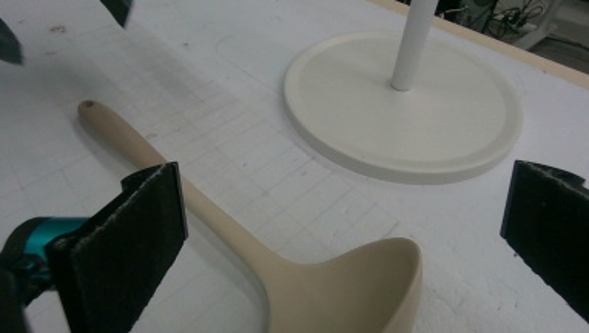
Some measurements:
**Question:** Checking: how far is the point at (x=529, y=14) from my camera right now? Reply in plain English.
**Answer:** The distance from the camera to the point at (x=529, y=14) comes out to 173.8 centimeters.

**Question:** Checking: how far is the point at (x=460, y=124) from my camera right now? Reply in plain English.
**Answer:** The distance from the camera to the point at (x=460, y=124) comes out to 26.4 centimeters.

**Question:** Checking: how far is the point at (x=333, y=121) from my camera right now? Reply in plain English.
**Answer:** The distance from the camera to the point at (x=333, y=121) comes out to 26.6 centimeters.

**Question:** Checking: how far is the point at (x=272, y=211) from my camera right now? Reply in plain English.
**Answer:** The distance from the camera to the point at (x=272, y=211) comes out to 22.1 centimeters.

